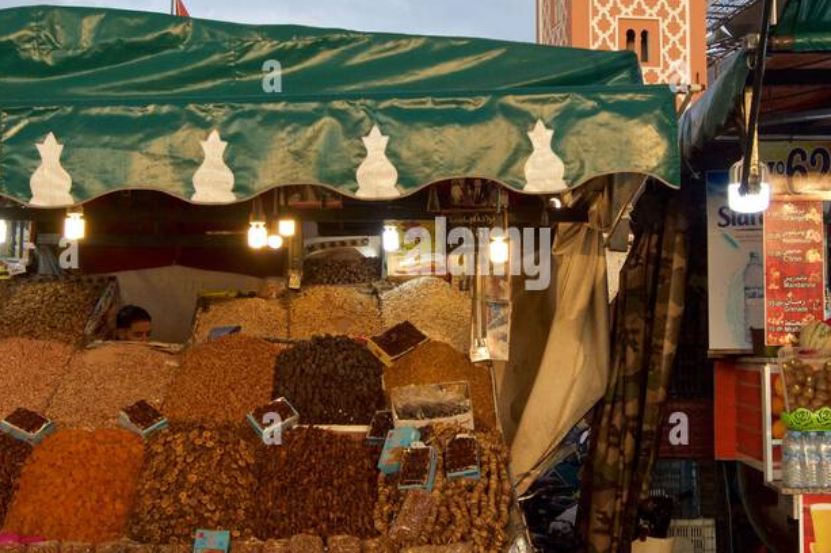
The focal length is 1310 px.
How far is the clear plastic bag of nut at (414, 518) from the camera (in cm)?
460.5
